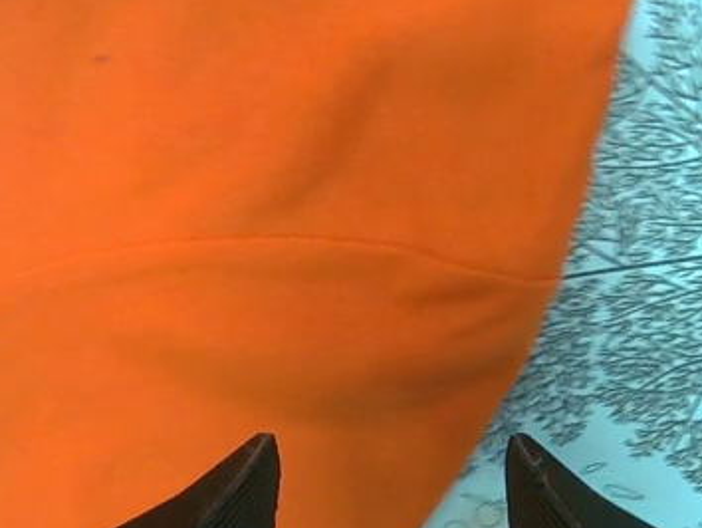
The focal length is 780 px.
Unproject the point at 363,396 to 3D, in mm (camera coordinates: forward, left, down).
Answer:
(179, -3, 31)

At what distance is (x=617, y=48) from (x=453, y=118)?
3.3cm

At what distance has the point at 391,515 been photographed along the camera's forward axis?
0.616 feet

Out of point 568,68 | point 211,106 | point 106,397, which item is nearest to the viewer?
point 568,68

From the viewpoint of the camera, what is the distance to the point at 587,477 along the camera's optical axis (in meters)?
0.176

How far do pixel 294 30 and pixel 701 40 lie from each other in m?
0.079

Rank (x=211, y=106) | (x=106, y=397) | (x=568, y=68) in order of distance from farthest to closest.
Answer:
(x=106, y=397) > (x=211, y=106) > (x=568, y=68)

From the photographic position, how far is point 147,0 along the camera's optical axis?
167 mm

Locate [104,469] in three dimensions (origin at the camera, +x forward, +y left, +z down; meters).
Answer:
(0.200, 0.064, 0.053)

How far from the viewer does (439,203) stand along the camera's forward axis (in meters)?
0.161

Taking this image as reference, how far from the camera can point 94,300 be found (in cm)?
18.6

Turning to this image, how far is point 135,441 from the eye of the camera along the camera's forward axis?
0.196 metres

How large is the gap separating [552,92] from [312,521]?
0.117 metres

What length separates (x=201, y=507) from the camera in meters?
0.103

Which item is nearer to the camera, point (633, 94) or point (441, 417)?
point (633, 94)

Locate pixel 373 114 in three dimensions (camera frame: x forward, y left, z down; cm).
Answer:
(16.2, -0.5, -3.0)

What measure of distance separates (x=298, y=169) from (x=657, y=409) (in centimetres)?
9.5

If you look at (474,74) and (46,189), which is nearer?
(474,74)

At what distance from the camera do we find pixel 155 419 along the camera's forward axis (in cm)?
19.3

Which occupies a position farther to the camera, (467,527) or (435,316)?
(467,527)

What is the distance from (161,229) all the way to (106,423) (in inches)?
2.13

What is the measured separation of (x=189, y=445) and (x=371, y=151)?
8.7 cm

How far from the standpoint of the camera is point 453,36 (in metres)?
0.155
